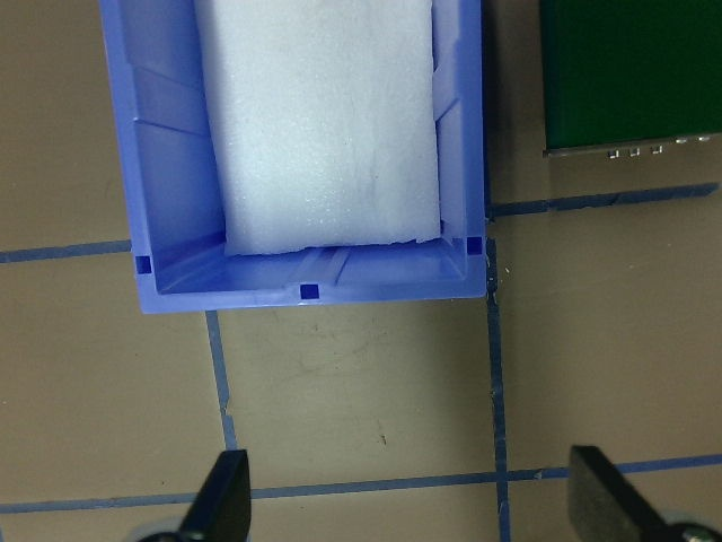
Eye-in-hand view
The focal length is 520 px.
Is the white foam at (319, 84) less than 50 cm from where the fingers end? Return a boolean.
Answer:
true
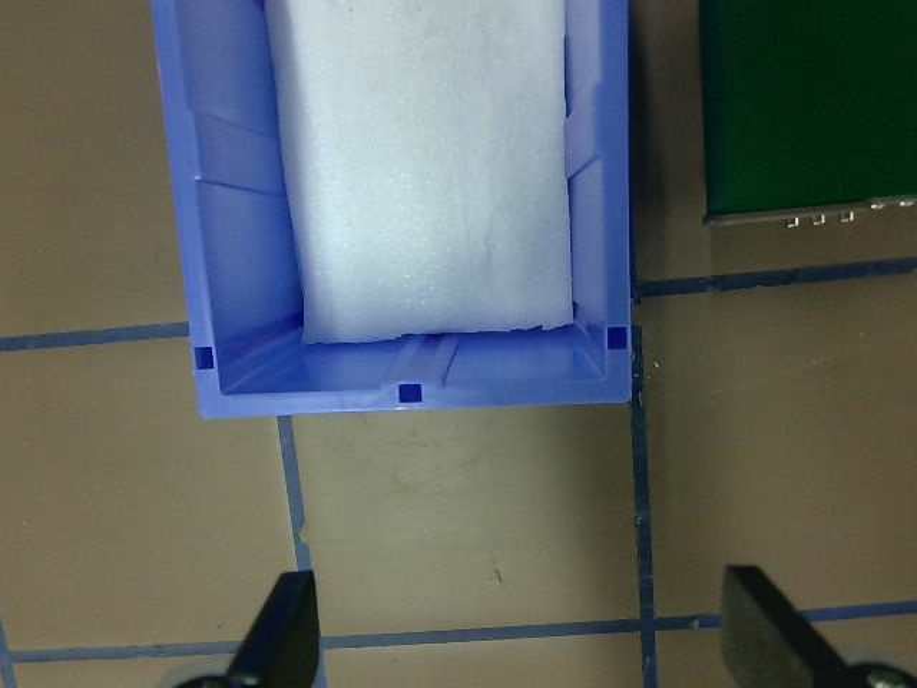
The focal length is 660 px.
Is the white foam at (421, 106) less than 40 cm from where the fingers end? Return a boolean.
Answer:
true
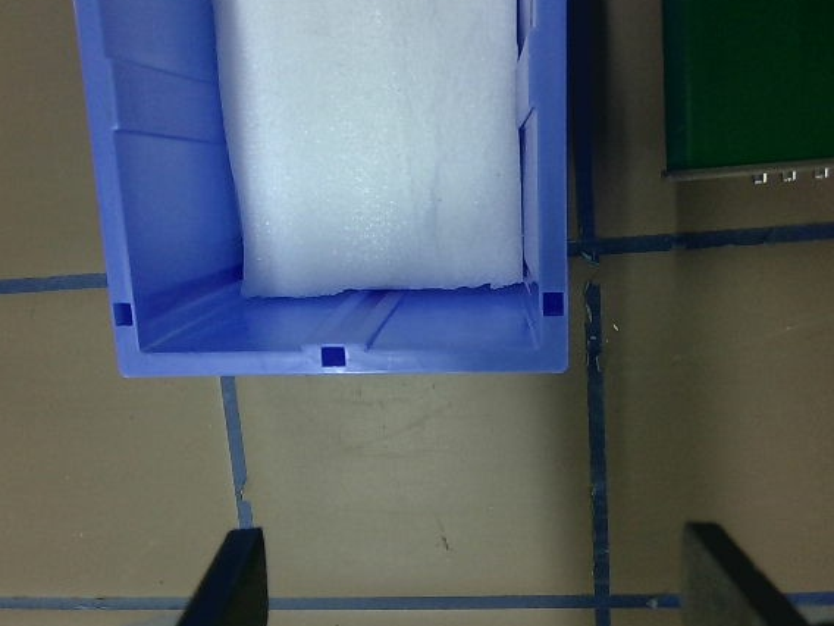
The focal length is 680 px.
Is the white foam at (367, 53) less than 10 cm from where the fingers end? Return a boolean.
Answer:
false
